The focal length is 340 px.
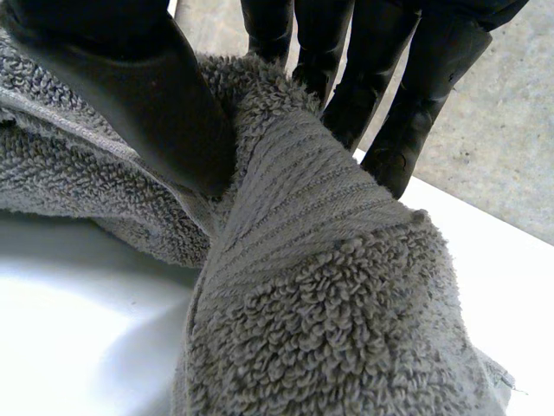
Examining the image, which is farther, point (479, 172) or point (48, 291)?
point (479, 172)

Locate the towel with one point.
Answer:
(320, 303)

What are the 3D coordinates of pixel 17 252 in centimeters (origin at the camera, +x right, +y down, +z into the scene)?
(-21.1, 3.9, 27.8)

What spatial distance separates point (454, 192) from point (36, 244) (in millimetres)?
633

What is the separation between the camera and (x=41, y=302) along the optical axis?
0.26 metres

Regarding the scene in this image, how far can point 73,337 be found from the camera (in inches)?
9.55

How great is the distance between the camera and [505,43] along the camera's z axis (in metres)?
0.55

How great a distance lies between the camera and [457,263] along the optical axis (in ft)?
1.45

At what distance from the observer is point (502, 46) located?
0.55 meters

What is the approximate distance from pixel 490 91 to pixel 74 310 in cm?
66.0

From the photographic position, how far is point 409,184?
0.61 m

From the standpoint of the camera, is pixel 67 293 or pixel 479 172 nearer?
pixel 67 293

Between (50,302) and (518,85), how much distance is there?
0.69 meters

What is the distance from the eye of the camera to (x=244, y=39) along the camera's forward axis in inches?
31.65

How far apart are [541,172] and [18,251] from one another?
2.327 feet

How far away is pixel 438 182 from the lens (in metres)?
0.64

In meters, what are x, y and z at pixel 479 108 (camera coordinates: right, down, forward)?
(0.352, -0.165, 0.581)
